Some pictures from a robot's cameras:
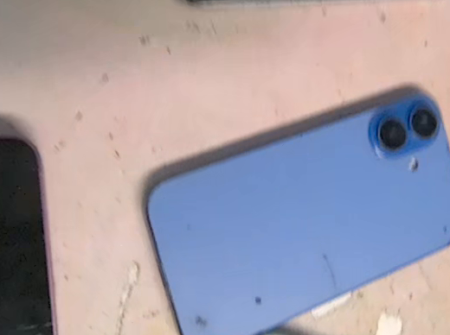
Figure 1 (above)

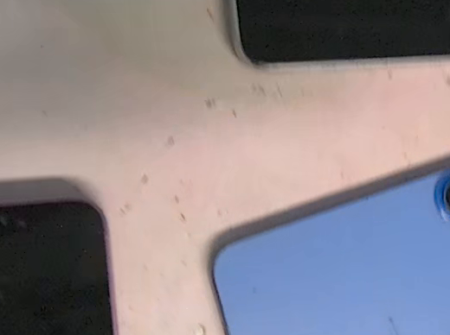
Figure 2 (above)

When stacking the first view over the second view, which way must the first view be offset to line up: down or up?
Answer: Down
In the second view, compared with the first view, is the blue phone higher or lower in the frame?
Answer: Lower
